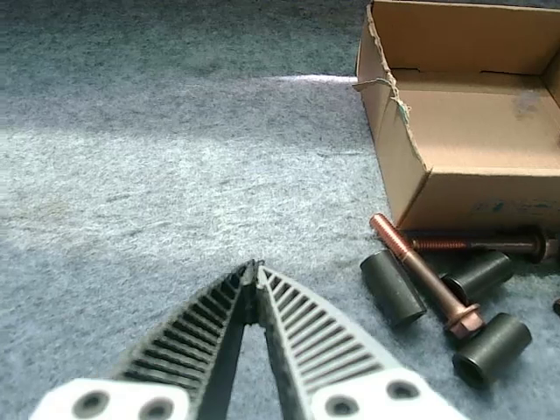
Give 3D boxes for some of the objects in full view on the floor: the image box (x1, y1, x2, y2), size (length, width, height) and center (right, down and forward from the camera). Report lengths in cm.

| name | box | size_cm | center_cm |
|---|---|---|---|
| black cylinder | [452, 313, 532, 388] | [3.2, 1.8, 1.6] | [9.5, 6.3, 17.9] |
| black cylinder | [360, 249, 426, 327] | [3.5, 1.7, 1.6] | [5.3, 4.0, 19.3] |

